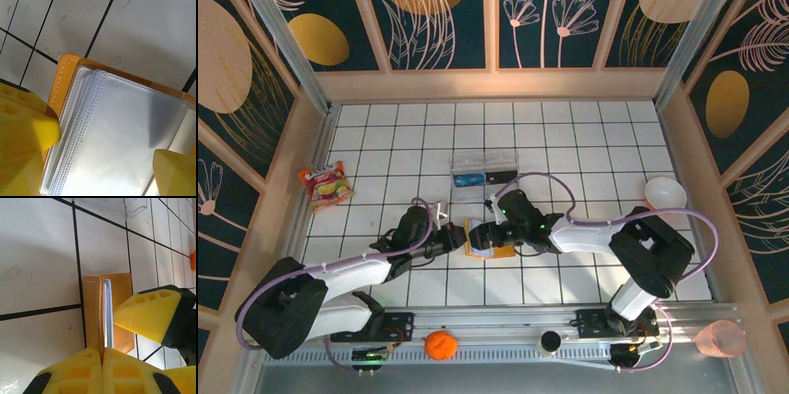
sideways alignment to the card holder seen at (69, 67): 1.6 cm left
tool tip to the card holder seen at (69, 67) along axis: 2.4 cm
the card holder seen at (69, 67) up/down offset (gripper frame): 4.7 cm up
